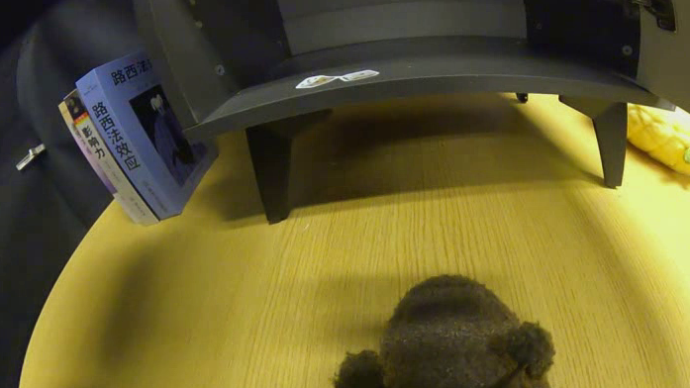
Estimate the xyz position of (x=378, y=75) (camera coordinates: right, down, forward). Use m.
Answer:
(0.020, -0.100, 0.221)

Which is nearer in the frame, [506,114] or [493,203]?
[493,203]

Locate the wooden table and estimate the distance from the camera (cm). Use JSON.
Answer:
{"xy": [173, 346], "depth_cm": 21.0}

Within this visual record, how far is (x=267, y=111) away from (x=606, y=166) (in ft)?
1.006

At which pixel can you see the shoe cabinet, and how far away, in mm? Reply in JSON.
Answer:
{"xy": [391, 30], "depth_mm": 460}

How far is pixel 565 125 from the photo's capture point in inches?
14.92

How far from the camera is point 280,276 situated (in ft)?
0.802

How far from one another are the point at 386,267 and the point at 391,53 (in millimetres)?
245

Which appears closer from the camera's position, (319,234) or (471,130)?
(319,234)

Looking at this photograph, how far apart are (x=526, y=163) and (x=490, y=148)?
0.047m

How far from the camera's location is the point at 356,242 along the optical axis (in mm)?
256

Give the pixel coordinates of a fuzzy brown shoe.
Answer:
(450, 376)

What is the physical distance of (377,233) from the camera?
0.852 ft

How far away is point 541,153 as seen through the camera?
1.050ft

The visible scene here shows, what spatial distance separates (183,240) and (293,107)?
21.5 cm

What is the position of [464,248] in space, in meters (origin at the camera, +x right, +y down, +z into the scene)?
(0.089, 0.045, 0.227)

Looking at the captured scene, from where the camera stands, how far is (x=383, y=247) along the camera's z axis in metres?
0.245

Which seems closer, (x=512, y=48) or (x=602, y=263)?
(x=602, y=263)

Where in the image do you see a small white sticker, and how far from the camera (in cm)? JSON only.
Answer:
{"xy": [326, 79], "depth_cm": 24.0}

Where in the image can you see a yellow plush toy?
(673, 142)

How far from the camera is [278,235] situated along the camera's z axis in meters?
0.288

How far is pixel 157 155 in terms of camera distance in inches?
14.49
